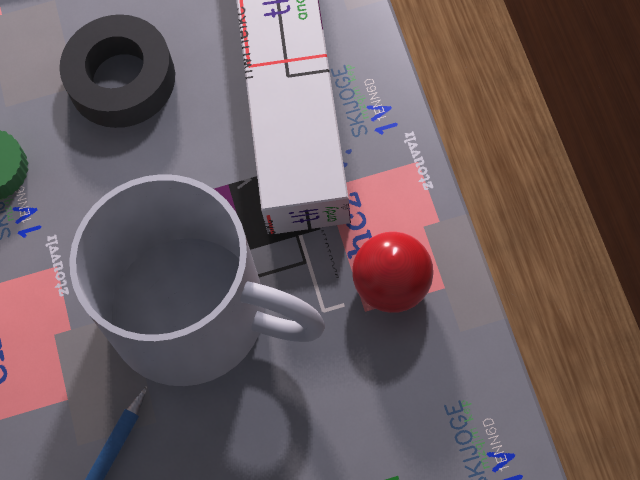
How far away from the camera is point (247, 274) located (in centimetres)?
54.3

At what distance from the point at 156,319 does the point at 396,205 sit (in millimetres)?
137

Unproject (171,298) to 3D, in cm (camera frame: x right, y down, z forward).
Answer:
(-7.5, 3.0, 60.9)

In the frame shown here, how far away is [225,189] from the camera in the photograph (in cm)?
63.4

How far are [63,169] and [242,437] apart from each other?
17.8 centimetres

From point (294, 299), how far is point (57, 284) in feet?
0.484

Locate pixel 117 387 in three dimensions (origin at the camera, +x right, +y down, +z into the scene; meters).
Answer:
(-0.101, 0.073, 0.597)

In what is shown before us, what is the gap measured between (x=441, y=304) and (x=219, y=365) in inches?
4.54

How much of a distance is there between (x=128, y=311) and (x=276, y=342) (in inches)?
3.03

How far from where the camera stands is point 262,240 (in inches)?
24.48

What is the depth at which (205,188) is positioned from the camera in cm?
55.1

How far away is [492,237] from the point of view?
157.6 centimetres

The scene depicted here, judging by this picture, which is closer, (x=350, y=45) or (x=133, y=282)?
(x=133, y=282)

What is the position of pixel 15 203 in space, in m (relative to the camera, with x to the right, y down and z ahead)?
(-0.162, -0.019, 0.639)

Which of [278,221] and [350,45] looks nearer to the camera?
[278,221]

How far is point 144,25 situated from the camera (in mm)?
653

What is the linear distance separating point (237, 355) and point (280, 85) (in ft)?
0.461

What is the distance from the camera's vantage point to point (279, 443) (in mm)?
582

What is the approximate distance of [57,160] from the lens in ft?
2.121

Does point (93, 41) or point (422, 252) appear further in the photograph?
point (93, 41)

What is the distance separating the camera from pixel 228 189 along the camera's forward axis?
63.4cm
